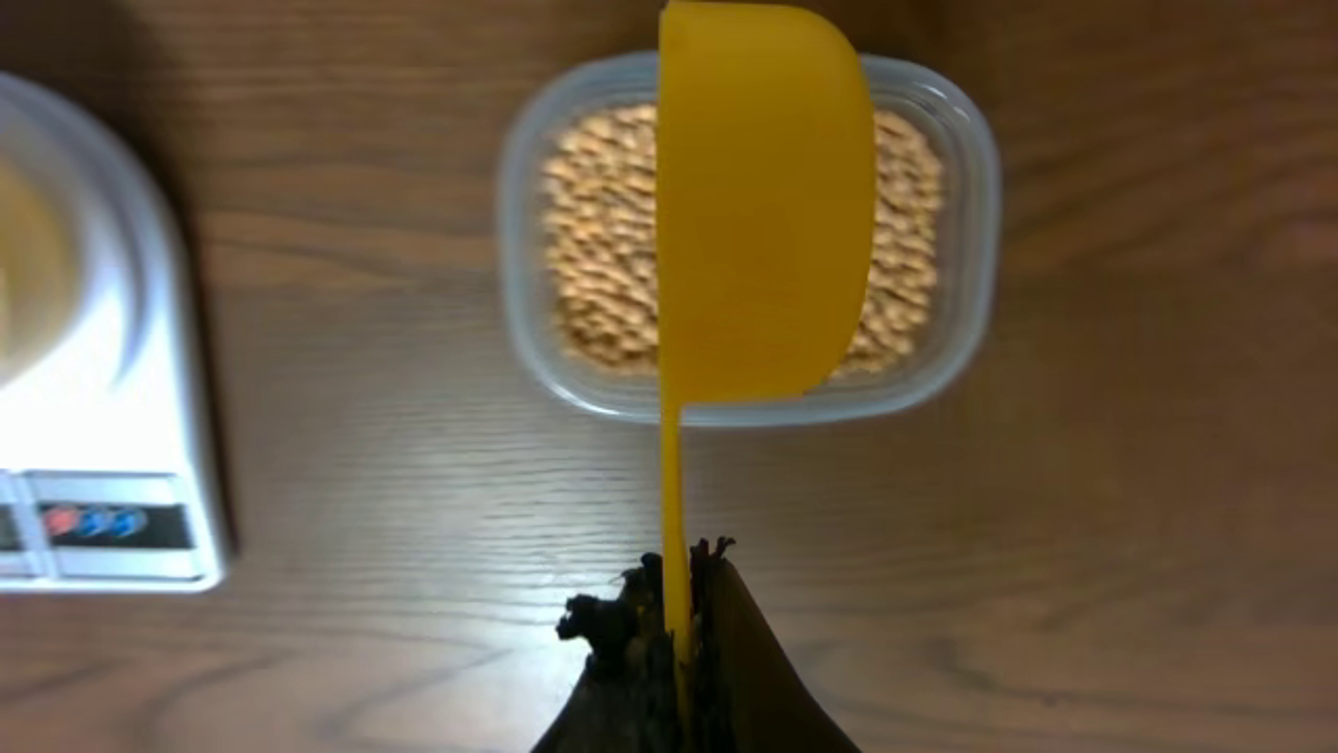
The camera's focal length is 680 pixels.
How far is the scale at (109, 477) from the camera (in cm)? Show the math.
Real size ≈ 20.0 cm
Opposite edges: (113, 137), (113, 590)
Size in the image = 590 - 137 = 453 px
Distance from the camera = focal length · real size / size in the image = 680 · 20.0 / 453 = 30.0 cm
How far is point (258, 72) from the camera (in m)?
0.271
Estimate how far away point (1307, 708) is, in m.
0.349
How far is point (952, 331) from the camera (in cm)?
22.9
